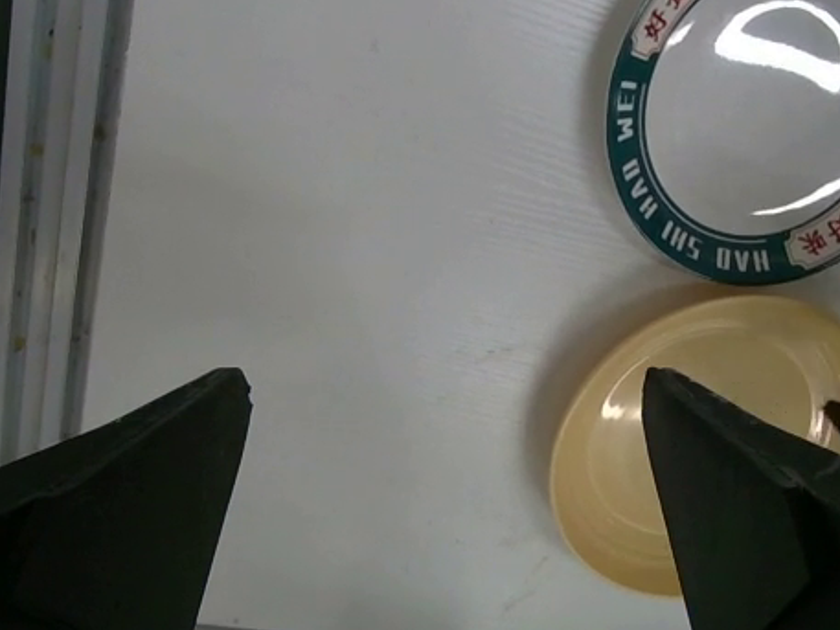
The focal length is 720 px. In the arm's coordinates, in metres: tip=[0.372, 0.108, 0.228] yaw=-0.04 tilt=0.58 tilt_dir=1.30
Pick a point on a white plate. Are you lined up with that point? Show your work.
White plate: at (785, 81)
Spot straight below the gripper: (392, 199)
Offset right in the picture ≈ 0.192 m
Offset up in the picture ≈ 0.053 m
Picture right, in the arm's axes = (cos(yaw), sin(yaw)) = (cos(-0.04), sin(-0.04)) = (0.999, -0.040)
Picture up, in the arm's axes = (-sin(yaw), cos(yaw)) = (0.040, 0.999)
Move = offset right × picture right + offset up × picture up = 0.192 × (0.999, -0.040) + 0.053 × (0.040, 0.999) = (0.194, 0.045) m
Goal = tip + move = (0.372, 0.108) + (0.194, 0.045) = (0.566, 0.153) m
Length of the move = √(0.194² + 0.045²) = 0.199 m
Lined up (within 0.02 m)? 0.199 ≥ 0.02, so no
